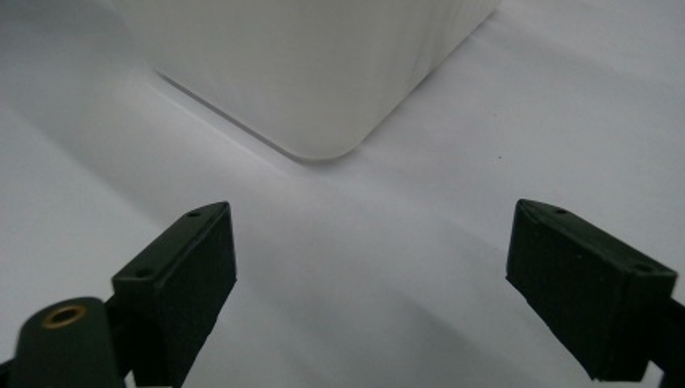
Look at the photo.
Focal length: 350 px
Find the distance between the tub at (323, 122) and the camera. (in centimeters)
12.7 cm.

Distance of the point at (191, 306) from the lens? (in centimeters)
7.0 cm.

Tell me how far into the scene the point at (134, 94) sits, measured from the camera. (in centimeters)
17.4 cm.

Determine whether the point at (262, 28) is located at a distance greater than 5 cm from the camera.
Yep.

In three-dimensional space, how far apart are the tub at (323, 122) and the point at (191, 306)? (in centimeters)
7.9 cm.

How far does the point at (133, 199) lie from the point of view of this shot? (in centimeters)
13.9 cm.

